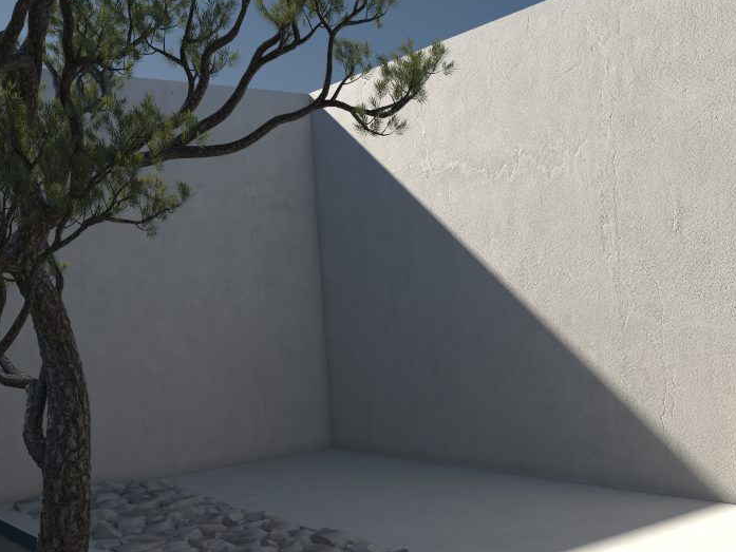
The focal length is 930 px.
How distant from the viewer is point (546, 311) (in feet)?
18.1

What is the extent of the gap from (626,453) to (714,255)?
1.18 m

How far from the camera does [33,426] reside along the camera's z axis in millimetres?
3048

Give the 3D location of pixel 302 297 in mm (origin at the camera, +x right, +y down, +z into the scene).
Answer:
(-504, 163, 7179)

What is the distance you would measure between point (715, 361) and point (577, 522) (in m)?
1.08

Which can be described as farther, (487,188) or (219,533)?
(487,188)

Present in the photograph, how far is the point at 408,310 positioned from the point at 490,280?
0.82m

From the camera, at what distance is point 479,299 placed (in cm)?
594

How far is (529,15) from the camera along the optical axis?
5575 mm

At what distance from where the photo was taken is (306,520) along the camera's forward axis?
15.6 feet

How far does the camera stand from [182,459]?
646cm

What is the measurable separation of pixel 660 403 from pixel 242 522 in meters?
2.28

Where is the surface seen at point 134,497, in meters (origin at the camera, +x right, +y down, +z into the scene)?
(-1.42, 1.35, 5.56)

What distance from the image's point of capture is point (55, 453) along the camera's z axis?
9.68 feet

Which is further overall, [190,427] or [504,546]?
[190,427]

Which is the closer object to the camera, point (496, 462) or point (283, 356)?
point (496, 462)

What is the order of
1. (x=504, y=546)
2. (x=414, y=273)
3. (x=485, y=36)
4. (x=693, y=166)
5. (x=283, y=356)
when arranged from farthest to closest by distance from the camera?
(x=283, y=356), (x=414, y=273), (x=485, y=36), (x=693, y=166), (x=504, y=546)

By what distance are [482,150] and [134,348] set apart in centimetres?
265

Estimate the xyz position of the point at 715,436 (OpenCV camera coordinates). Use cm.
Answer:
(173, 80, 468)

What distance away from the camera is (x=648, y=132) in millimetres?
4959

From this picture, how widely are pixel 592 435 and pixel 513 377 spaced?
2.16ft

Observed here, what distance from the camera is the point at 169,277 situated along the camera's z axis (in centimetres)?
650

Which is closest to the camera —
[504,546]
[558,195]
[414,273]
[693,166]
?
[504,546]
